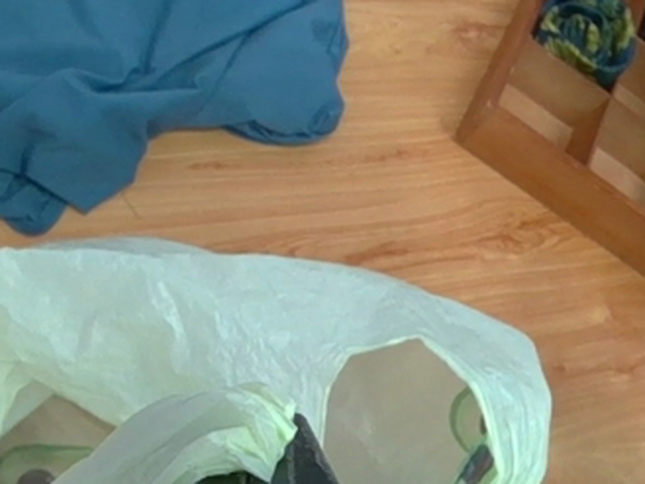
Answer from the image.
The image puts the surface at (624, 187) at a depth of 0.714 m.
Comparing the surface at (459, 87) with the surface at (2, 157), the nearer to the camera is the surface at (2, 157).
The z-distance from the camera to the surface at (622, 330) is 0.646 m.
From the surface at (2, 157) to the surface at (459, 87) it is 0.370 m.
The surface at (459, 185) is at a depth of 0.645 m.
